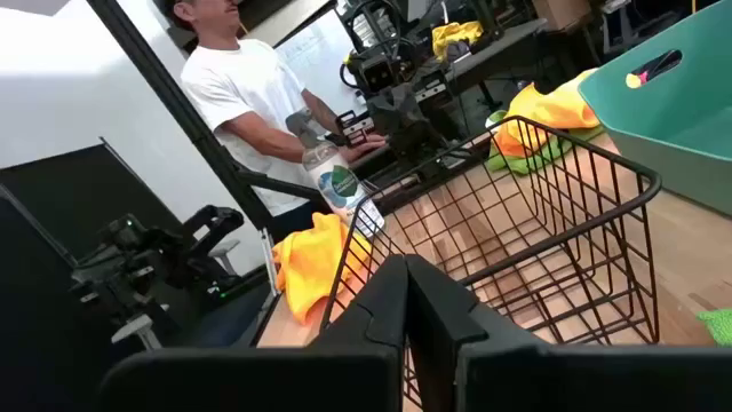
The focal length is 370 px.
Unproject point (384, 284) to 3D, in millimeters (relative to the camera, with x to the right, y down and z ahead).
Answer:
(2, 17, 84)

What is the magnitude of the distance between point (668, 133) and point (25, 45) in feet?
12.463

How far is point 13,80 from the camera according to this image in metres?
2.503

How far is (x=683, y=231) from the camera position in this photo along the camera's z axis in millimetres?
320

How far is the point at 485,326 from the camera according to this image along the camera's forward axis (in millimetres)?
65

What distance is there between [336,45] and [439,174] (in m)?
3.176

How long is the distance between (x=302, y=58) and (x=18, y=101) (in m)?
2.146

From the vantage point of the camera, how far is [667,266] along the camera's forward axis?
0.300m

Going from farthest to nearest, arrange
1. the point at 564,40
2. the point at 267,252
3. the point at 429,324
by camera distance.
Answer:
the point at 564,40 → the point at 267,252 → the point at 429,324

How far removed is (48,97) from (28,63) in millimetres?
269

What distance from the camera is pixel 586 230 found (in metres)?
0.196

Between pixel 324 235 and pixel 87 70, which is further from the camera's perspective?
pixel 87 70

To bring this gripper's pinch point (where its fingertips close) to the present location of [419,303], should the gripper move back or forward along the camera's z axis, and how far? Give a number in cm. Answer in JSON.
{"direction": "back", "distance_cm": 2.5}

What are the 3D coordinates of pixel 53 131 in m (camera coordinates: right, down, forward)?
(-2.255, -0.536, 2.586)

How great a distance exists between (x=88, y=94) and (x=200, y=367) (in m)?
3.737

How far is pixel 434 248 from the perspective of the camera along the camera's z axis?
0.539 metres

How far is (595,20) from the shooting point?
86.87 inches

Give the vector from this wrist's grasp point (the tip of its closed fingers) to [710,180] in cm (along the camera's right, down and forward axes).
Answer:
(25.1, -4.0, 17.7)

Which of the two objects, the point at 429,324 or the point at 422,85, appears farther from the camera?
the point at 422,85

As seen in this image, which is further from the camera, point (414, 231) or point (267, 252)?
point (267, 252)

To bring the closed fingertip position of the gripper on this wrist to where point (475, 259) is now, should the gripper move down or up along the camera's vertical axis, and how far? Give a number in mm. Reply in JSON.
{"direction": "down", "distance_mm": 45}

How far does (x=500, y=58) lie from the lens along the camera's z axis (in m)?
1.045

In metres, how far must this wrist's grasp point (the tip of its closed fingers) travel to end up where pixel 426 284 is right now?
0.025

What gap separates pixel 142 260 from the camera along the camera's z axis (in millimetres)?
789

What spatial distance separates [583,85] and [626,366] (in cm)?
46.0

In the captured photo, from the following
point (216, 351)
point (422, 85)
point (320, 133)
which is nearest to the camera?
point (216, 351)

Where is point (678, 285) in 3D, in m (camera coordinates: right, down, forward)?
(0.231, 0.059, 0.279)
